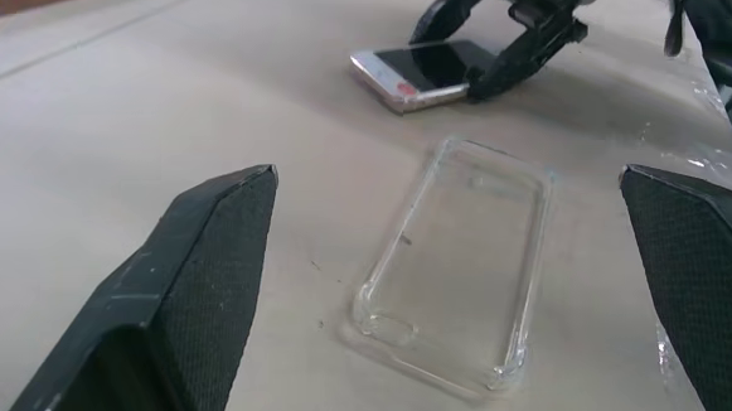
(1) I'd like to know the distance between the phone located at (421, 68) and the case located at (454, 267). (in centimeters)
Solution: 13.6
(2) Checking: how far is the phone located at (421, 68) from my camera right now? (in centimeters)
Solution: 28.1
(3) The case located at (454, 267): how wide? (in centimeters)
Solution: 5.6
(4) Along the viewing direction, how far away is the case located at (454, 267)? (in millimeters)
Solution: 180
